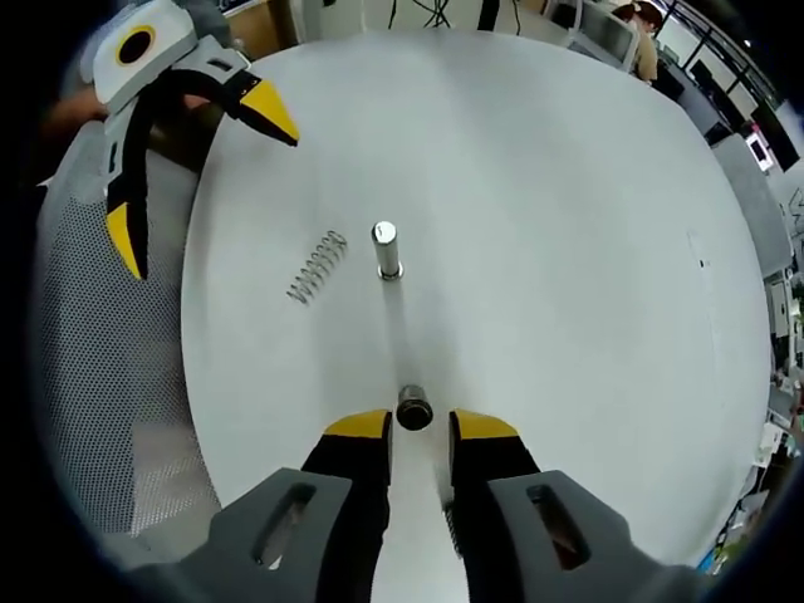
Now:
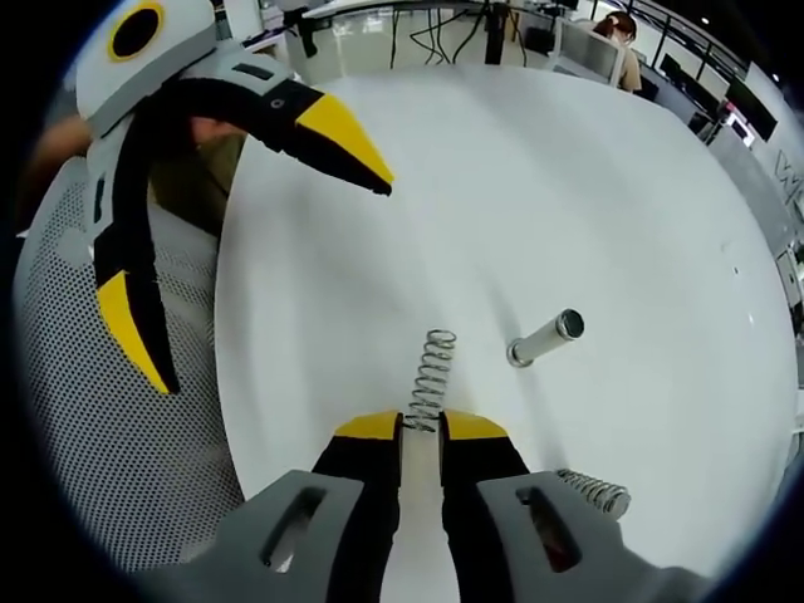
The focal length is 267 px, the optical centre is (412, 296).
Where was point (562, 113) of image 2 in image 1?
[534, 86]
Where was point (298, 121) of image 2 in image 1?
[241, 101]
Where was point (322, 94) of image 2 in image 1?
[260, 81]
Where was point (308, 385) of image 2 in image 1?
[239, 284]
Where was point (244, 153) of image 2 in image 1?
hidden
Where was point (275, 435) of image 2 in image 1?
[212, 321]
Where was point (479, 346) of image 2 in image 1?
[362, 267]
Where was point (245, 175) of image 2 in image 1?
[226, 127]
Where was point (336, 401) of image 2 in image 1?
[254, 296]
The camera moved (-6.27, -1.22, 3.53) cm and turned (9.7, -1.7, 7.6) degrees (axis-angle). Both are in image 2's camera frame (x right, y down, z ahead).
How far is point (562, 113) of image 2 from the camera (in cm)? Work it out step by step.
In image 1: (534, 86)
Lens distortion: too large to triangulate
Depth by eye ≈ 24.7 cm
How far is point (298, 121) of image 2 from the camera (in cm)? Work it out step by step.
In image 1: (241, 101)
Lens distortion: too large to triangulate
Depth by eye ≈ 8.4 cm
